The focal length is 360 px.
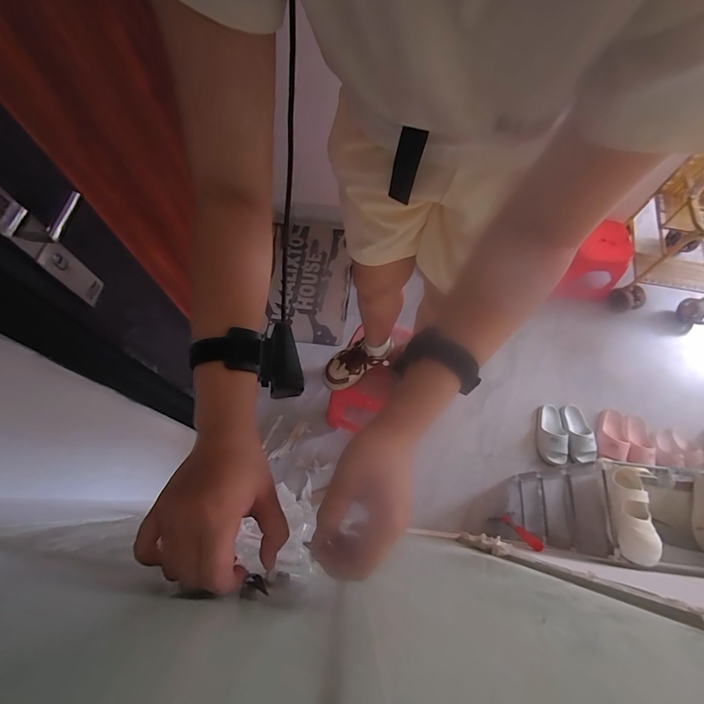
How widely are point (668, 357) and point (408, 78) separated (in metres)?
2.205

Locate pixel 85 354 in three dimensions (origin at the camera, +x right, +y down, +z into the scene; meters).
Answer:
(-0.674, 0.005, 0.910)

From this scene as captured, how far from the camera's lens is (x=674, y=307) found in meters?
1.811

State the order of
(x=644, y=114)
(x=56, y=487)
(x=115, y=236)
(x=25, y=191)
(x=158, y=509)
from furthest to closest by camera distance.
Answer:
(x=115, y=236), (x=56, y=487), (x=25, y=191), (x=158, y=509), (x=644, y=114)

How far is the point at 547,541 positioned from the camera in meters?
1.196

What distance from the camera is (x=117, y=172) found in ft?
2.966

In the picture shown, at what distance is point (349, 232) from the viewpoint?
61.6cm

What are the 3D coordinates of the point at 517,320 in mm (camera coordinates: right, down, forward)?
(143, -28, 311)

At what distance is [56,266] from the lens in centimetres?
71.7

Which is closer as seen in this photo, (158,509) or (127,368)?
(158,509)

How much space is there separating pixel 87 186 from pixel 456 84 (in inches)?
34.83

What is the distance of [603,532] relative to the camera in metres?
0.944

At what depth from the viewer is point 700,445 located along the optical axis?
149.5 centimetres

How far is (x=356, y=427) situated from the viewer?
1526mm

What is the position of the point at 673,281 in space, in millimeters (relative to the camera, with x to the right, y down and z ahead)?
(1503, -331, 1685)

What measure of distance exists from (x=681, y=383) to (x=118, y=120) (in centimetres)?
237.4

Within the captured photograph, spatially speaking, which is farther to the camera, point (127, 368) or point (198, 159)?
point (127, 368)

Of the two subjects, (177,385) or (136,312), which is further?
(177,385)

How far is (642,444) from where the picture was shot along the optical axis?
1.509 m

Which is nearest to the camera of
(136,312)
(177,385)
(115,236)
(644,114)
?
(644,114)

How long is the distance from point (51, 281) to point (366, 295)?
2.337 feet

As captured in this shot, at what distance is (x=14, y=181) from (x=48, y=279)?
0.771 feet

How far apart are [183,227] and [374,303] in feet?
2.544
